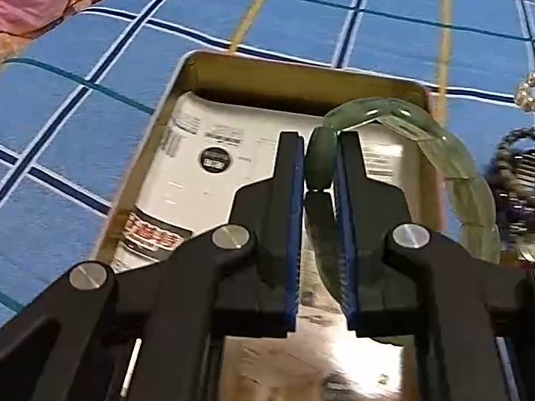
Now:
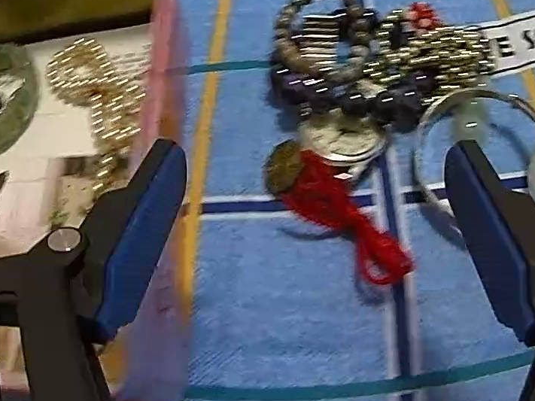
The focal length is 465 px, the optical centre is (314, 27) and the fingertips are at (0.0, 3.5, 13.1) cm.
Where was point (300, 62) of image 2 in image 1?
[523, 192]
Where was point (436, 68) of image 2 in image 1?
out of view
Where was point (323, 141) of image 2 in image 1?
[531, 253]
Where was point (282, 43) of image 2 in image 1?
[506, 173]
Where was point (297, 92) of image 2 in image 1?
[519, 214]
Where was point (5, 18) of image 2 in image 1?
[232, 77]
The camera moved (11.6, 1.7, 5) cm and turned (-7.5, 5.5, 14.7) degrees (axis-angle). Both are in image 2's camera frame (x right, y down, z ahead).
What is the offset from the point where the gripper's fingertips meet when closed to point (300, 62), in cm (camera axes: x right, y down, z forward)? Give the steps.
In image 1: (523, 192)
Lens distortion: too large to triangulate
Depth ~ 19.9 cm
Right of the camera = (x - centre x) * depth / focal length = (300 - 314) * 19.9 / 465 = -0.6 cm
Down from the camera = (y - centre y) * depth / focal length = (62 - 27) * 19.9 / 465 = 1.5 cm
Offset = (right, down, depth) - fingertips = (-0.6, 1.5, 19.9) - (0.0, 3.5, 13.1) = (-0.6, -2.0, 6.8) cm
If I closed now, would that point be between the fingertips? no
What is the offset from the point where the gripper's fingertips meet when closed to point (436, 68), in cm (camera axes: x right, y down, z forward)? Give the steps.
In image 1: out of view, so can't triangulate
Depth ~ 20.9 cm
Right of the camera ~ 5.7 cm
Down from the camera ~ 1.9 cm
Offset = (right, down, depth) - fingertips = (5.7, 1.9, 20.9) - (0.0, 3.5, 13.1) = (5.7, -1.6, 7.8) cm
If I closed now, would that point be between the fingertips? no
